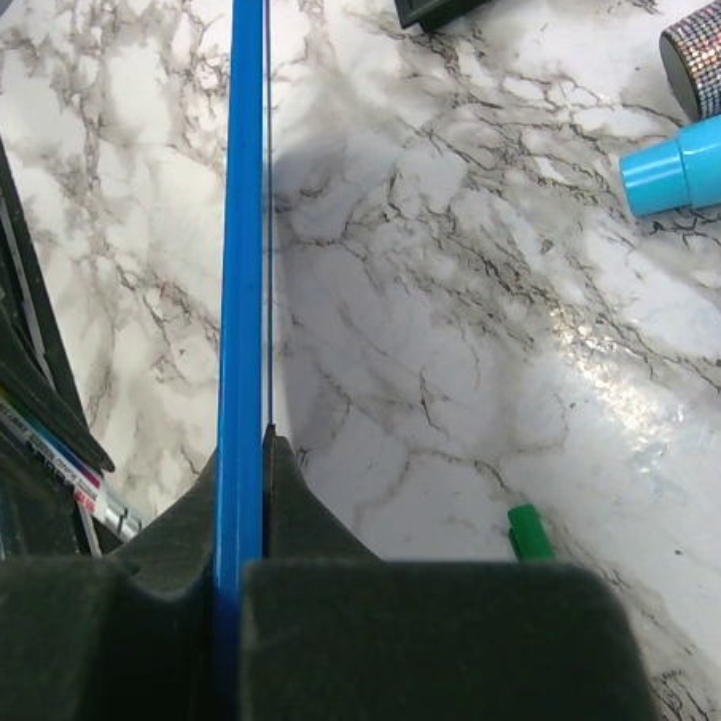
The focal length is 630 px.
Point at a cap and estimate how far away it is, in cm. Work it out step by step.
Pixel: (654, 182)
Endpoints: (647, 149), (662, 209)
Size in pixels = sqrt((662 - 647)^2 + (209 - 149)^2) = 62 px
Actual size ≈ 2.4 cm
Depth = focal length * actual size / size in pixels = 630 * 2.4 / 62 = 24.4 cm
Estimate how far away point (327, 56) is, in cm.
38.0
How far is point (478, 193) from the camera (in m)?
0.30
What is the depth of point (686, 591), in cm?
21.5
